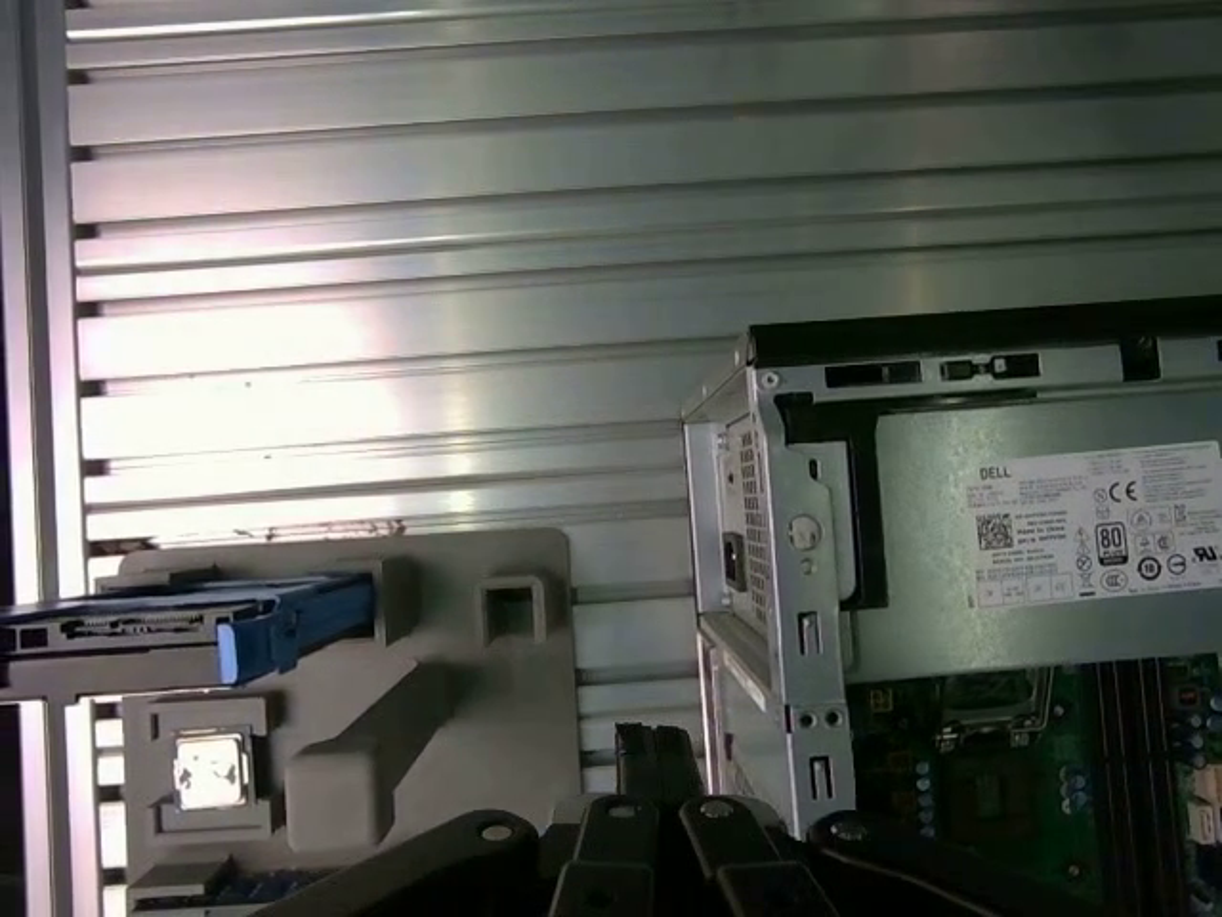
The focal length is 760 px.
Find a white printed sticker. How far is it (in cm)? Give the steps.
Pixel: (1121, 520)
Endpoints: (1091, 454), (1104, 597)
Size in pixels = √((1104 - 1091)² + (597 - 454)²) = 144 px
Actual size ≈ 4.1 cm
Depth = focal length × actual size / size in pixels = 760 × 4.1 / 144 = 21.6 cm
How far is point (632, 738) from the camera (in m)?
0.154
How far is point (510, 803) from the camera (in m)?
0.362
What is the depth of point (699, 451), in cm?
36.5
